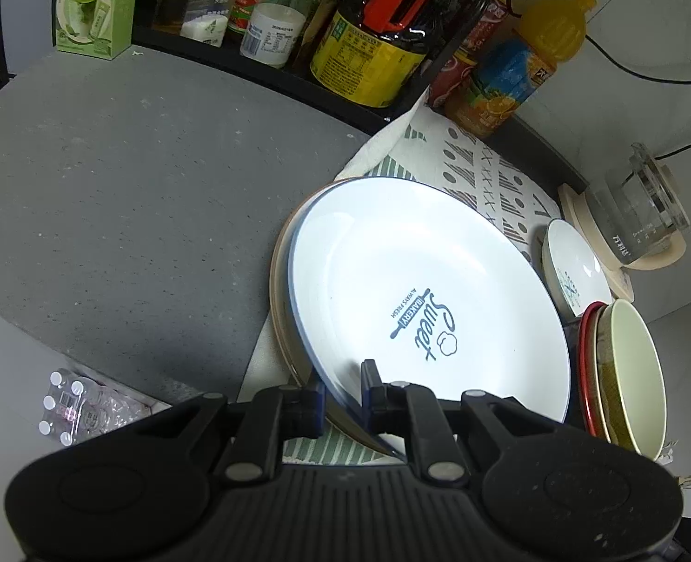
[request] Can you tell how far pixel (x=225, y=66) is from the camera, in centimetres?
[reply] 28.7 centimetres
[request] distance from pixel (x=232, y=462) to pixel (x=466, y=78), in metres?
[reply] 0.492 metres
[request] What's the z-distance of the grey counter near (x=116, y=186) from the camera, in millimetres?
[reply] 202 millimetres
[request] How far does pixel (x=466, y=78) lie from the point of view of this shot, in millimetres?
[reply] 392 millimetres
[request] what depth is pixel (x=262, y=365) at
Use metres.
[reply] 0.198 metres
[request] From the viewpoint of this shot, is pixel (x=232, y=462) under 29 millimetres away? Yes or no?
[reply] no
